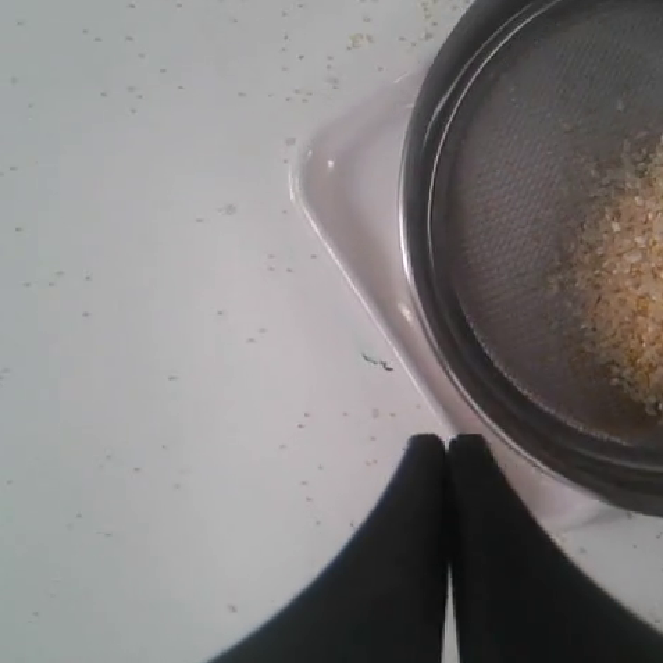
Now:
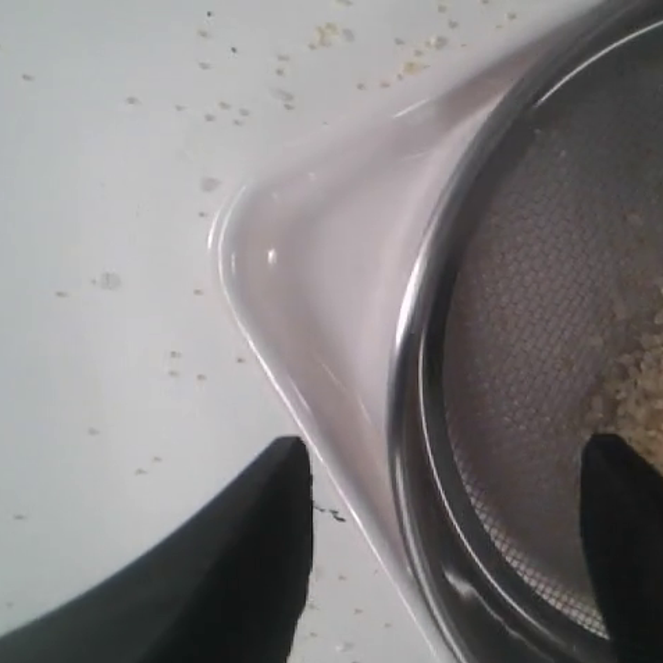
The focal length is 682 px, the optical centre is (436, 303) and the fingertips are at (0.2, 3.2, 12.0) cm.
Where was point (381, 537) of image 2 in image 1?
[421, 377]
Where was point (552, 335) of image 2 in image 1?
[522, 216]
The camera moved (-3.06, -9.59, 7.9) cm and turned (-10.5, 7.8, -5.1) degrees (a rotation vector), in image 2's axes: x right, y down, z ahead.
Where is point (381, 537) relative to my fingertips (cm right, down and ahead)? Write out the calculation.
Same point in image 1: (421, 377)
Lens distortion: small
Corrected for the turn = (421, 377) rotated by (10.5, -7.8, 5.1) degrees = (326, 246)
Disparity in y = 246 - 537 = -291 px
Pixels from centre = 246 - 303 = -57 px
Depth = (focal length * move down - pixels from centre * move ahead) / disparity = (682 * (-9.59) - (-57) * 7.9) / (-291) = (-6540.38 - (-450.3)) / (-291) = -6090.08 / (-291) = 20.9 cm
Right of the camera = (x - centre x) * depth / focal length = (381 - 436) * 20.9 / 682 = -1.7 cm
Down from the camera = (y - centre y) * depth / focal length = (537 - 303) * 20.9 / 682 = 7.2 cm
From the fingertips = (right, down, depth) - fingertips = (-1.7, 7.2, 20.9) - (0.2, 3.2, 12.0) = (-1.9, 4.0, 8.9) cm
Between the fingers? no
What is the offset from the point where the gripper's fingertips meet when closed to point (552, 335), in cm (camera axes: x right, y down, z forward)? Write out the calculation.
Same point in image 1: (522, 216)
Lens distortion: small
Corrected for the turn = (522, 216) rotated by (10.5, -7.8, 5.1) degrees = (443, 90)
Disparity in y = 90 - 335 = -245 px
Pixels from centre = 90 - 303 = -213 px
Depth = (focal length * move down - pixels from centre * move ahead) / disparity = (682 * (-9.59) - (-213) * 7.9) / (-245) = (-6540.38 - (-1682.7)) / (-245) = -4857.68 / (-245) = 19.8 cm
Right of the camera = (x - centre x) * depth / focal length = (552 - 436) * 19.8 / 682 = 3.4 cm
Down from the camera = (y - centre y) * depth / focal length = (335 - 303) * 19.8 / 682 = 0.9 cm
From the fingertips = (right, down, depth) - fingertips = (3.4, 0.9, 19.8) - (0.2, 3.2, 12.0) = (3.2, -2.3, 7.8) cm
Between the fingers? no
